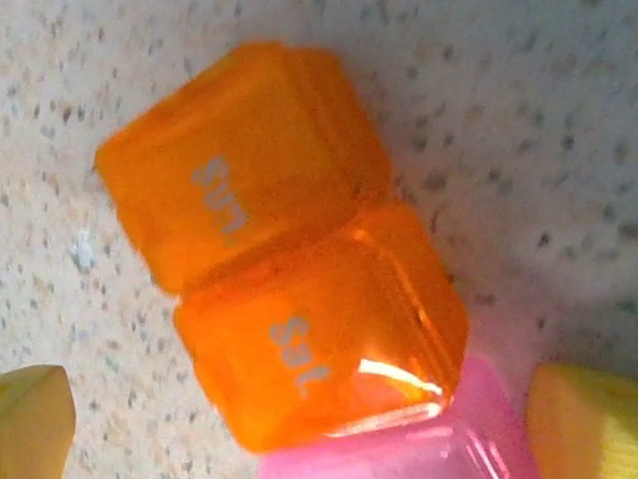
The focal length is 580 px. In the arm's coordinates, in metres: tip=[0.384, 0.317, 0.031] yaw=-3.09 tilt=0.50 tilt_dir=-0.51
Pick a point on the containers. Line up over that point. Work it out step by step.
Containers: at (288, 264)
Where the gripper would land: (298, 394)
Error right in the image ~ 0.001 m
Error up in the image ~ 0.024 m
Image right, in the arm's axes = (cos(yaw), sin(yaw)) = (cos(-3.09), sin(-3.09)) = (-0.999, -0.052)
Image up, in the arm's axes = (-sin(yaw), cos(yaw)) = (0.052, -0.999)
Move = error right * image right + error up * image up = 0.001 * (-0.999, -0.052) + 0.024 * (0.052, -0.999) = (0.000, -0.024) m
Target = tip + move = (0.384, 0.317) + (0.000, -0.024) = (0.384, 0.293) m
Distance to move = sqrt(0.000**2 + (-0.024)**2) = 0.024 m
Lined up before moving (within 0.02 m)? 0.024 >= 0.02, so no
